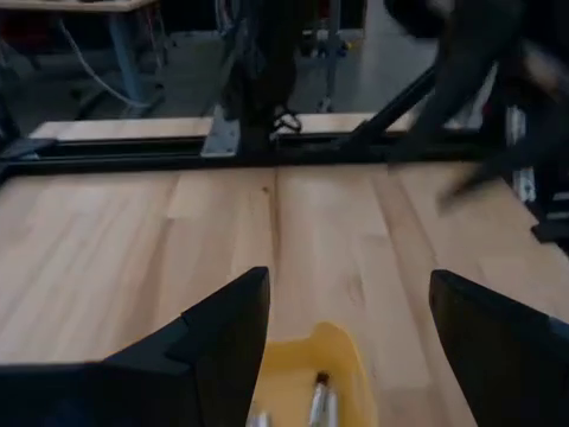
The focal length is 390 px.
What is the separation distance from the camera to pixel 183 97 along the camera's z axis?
2.892 metres

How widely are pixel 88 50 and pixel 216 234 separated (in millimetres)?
2719

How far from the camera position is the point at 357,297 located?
38.6 centimetres

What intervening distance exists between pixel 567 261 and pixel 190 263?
1.390 ft

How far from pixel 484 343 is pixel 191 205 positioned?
0.475 metres

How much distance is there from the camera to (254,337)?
8.7cm

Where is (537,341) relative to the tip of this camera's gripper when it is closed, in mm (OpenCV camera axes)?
(24, 1, -47)

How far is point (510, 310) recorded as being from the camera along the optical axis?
74mm

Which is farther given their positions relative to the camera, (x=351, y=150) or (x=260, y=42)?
(x=351, y=150)

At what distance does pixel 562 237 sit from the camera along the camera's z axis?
16.82 inches

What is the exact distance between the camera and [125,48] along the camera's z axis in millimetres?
2508

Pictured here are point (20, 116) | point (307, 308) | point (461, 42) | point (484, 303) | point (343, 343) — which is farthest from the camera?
point (20, 116)

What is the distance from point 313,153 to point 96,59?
2.646 metres

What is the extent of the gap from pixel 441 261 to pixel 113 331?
1.130ft

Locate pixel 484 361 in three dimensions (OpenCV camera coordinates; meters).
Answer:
(0.041, 0.031, 0.076)

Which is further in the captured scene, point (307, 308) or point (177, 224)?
point (177, 224)

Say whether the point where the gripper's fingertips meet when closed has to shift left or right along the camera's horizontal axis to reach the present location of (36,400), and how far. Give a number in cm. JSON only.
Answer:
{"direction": "left", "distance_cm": 4.1}

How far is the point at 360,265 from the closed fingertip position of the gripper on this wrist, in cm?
32.1

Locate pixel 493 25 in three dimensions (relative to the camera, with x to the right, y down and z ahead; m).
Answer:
(0.085, -0.077, 0.150)

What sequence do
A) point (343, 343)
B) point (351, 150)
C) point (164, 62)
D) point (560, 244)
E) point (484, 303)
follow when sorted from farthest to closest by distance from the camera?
point (164, 62)
point (351, 150)
point (560, 244)
point (343, 343)
point (484, 303)

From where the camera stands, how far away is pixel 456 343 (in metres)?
0.088

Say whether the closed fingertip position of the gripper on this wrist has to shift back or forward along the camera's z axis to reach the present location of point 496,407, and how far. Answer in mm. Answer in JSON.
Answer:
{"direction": "back", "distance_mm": 36}

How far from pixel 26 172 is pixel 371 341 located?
55.0cm

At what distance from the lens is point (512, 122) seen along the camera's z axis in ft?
1.683

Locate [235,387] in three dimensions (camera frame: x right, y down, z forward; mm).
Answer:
(-9, 34, 75)

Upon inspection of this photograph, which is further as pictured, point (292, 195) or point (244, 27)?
point (292, 195)

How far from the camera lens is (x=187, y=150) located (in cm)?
60.5
